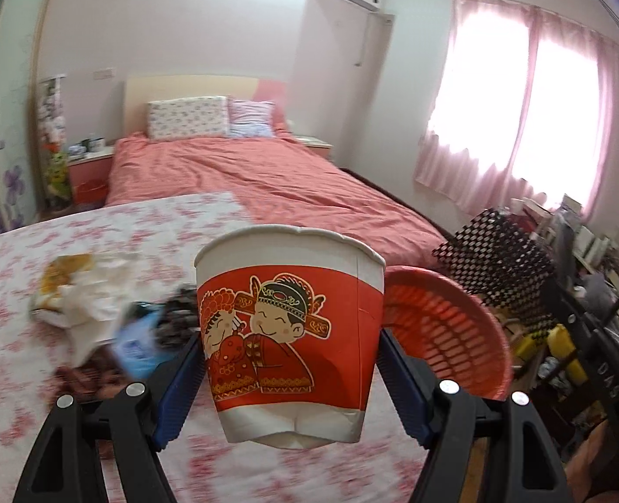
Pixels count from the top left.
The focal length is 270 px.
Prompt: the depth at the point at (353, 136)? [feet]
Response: The point at (353, 136) sits 10.6 feet from the camera.

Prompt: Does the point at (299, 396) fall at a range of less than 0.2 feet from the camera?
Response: no

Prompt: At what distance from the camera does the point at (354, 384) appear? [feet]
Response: The camera is separated from the point at (354, 384) by 0.3 feet.

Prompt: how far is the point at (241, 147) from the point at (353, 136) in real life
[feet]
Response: The distance from the point at (353, 136) to the point at (241, 147) is 6.1 feet.

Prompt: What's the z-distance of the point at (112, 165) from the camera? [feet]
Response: From the viewpoint of this photo, the point at (112, 165) is 4.7 feet away.

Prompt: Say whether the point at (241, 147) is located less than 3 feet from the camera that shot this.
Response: no

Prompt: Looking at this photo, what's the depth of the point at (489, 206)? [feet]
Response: The distance between the lens and the point at (489, 206) is 6.5 feet.

